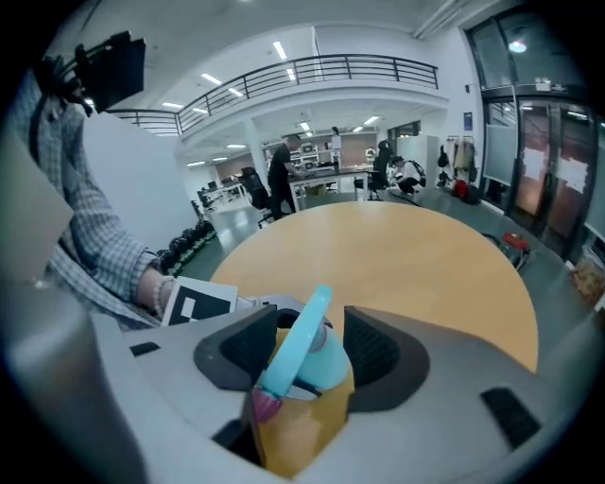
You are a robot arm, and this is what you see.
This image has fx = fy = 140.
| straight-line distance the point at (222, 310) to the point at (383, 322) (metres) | 0.13 |
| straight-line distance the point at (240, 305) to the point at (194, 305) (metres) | 0.05 |
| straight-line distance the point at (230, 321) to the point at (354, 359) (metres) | 0.09 |
